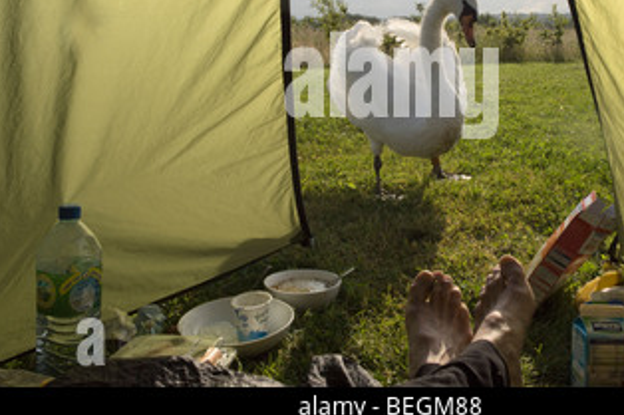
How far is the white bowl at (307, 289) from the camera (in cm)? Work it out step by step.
Opposite edges: (263, 285), (341, 285)
Physical size ≈ 28.6 cm
Size in pixels = 341 − 263 = 78 px
Focal length ≈ 670 px
Distance from the camera = focal length × physical size / size in pixels = 670 × 28.6 / 78 = 245.7 cm
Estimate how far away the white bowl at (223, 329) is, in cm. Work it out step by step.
Opposite edges: (177, 324), (291, 326)
Physical size ≈ 37.6 cm
Size in pixels = √((291 − 177)² + (326 − 324)²) = 114 px
Distance from the camera = focal length × physical size / size in pixels = 670 × 37.6 / 114 = 221.0 cm
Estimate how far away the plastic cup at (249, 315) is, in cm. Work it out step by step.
Opposite edges: (251, 290), (251, 340)
Physical size ≈ 15.5 cm
Size in pixels = 340 − 290 = 50 px
Distance from the camera = focal length × physical size / size in pixels = 670 × 15.5 / 50 = 207.7 cm
